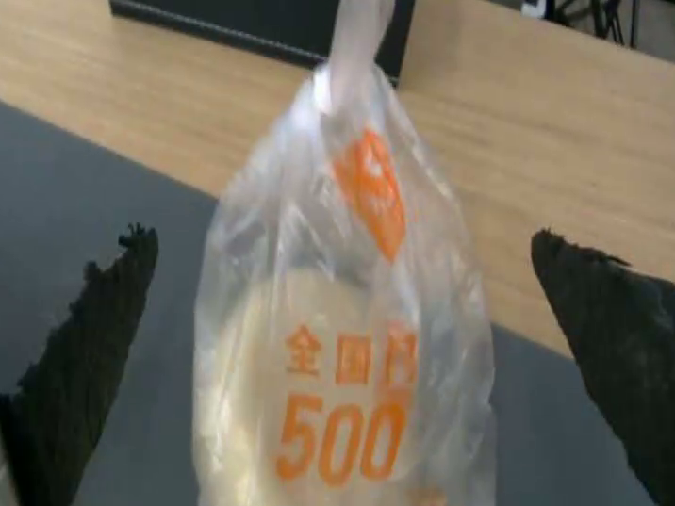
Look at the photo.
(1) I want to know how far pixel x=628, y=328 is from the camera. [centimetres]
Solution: Around 9.6 cm.
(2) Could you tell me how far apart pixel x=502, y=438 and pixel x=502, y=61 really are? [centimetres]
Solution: I get 22.8 cm.
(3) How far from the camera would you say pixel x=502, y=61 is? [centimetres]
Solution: I'd say 34.4 cm.
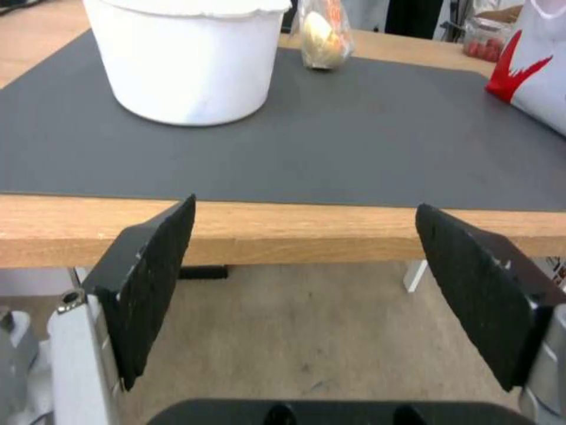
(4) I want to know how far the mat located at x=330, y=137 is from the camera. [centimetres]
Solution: Around 33.6 cm.
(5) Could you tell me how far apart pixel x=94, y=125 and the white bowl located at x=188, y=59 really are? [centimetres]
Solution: I get 11.4 cm.
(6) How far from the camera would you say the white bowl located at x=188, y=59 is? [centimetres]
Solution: I'd say 25.9 cm.
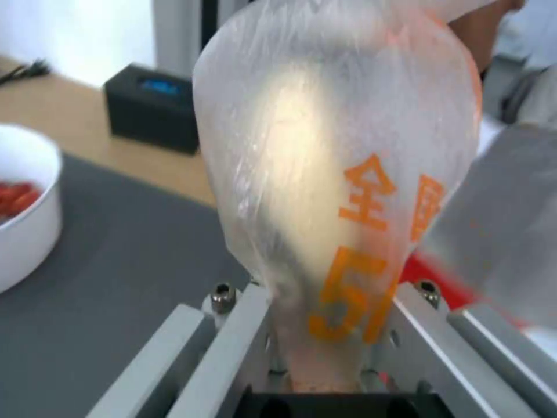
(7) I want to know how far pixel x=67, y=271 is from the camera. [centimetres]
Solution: Around 43.1 cm.
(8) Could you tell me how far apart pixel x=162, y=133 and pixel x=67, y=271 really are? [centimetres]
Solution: I get 30.8 cm.
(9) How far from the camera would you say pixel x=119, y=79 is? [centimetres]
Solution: I'd say 65.8 cm.
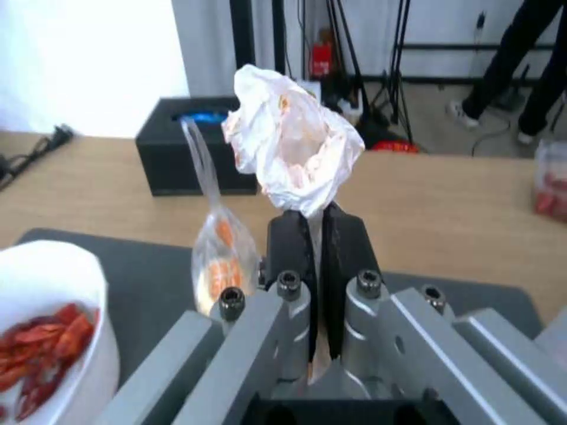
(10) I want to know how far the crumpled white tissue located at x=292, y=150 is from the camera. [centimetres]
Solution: Around 12.5 cm.
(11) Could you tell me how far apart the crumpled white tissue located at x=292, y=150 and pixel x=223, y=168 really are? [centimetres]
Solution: I get 40.5 cm.
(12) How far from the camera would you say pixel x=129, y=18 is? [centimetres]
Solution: I'd say 55.8 cm.
